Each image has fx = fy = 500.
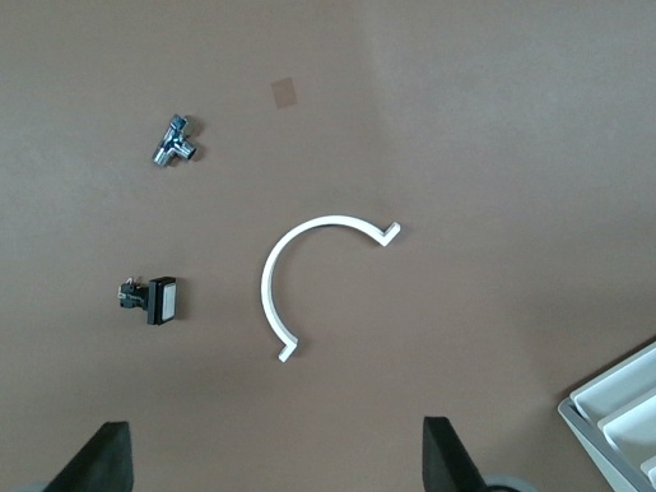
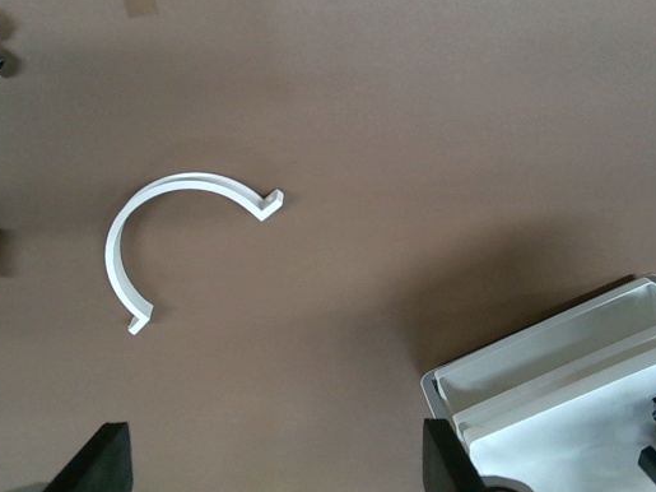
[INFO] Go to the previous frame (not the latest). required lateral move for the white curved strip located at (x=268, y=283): Left.
